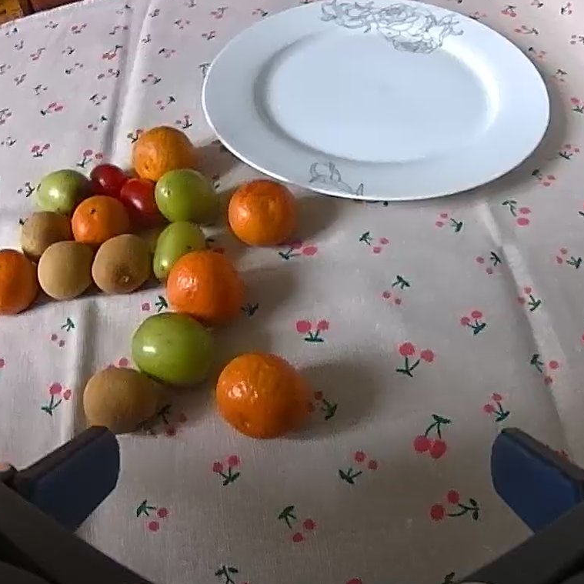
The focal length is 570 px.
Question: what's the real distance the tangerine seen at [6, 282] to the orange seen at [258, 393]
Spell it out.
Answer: Fourteen centimetres.

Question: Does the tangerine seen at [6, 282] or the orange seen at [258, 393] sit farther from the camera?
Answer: The tangerine.

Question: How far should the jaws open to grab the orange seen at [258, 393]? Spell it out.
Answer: Three centimetres.

